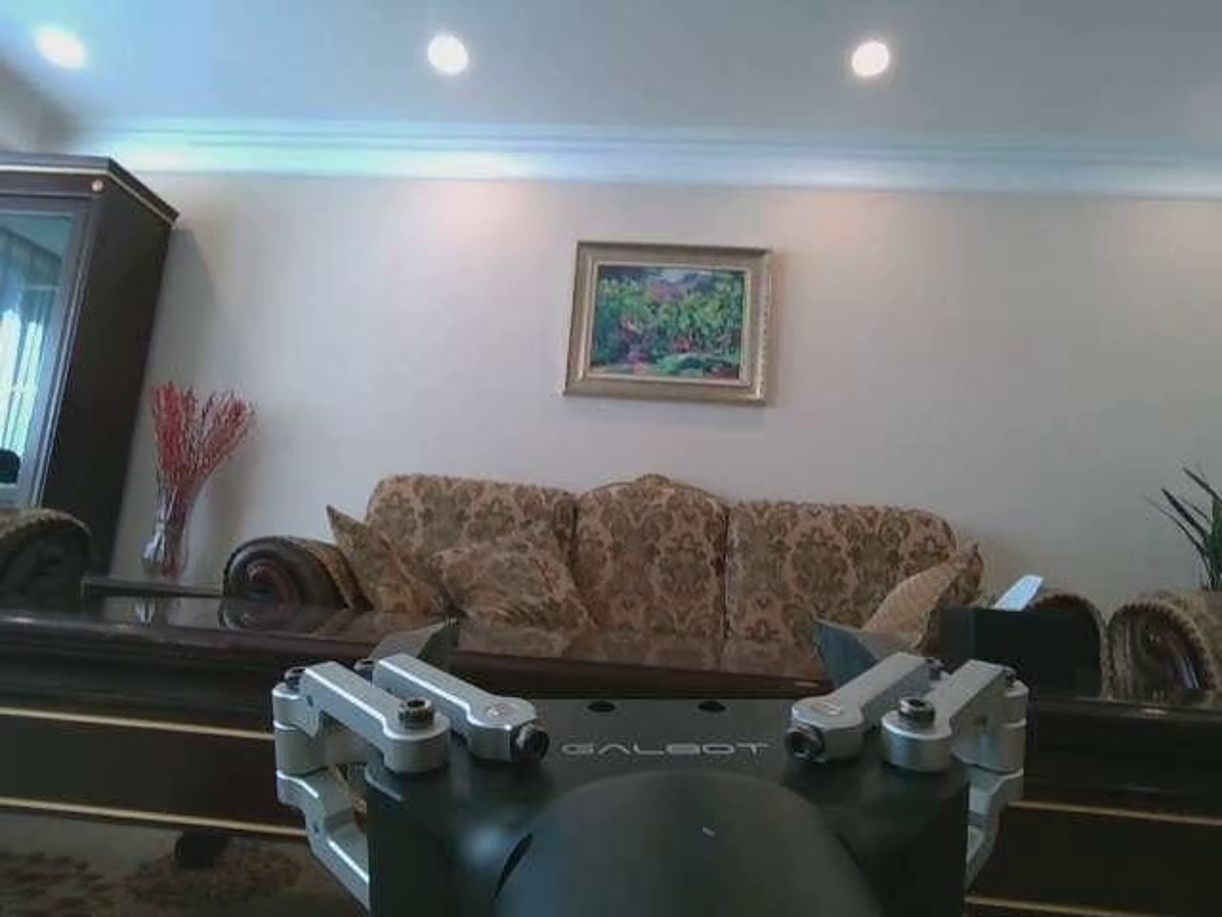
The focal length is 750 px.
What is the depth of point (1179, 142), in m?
2.987
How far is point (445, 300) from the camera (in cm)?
314.6
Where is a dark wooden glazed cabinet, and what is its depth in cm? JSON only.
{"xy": [58, 362], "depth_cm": 276.9}
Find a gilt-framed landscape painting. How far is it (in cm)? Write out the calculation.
Location: (671, 318)
Edge pixels: (571, 317), (773, 327)
Span in pixels = sqrt((773 - 571)**2 + (327 - 317)**2) = 202 px
True span ~ 82.1 cm
Depth = focal length * true span / span in pixels = 750 * 82.1 / 202 = 304.8 cm
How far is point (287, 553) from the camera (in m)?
2.029
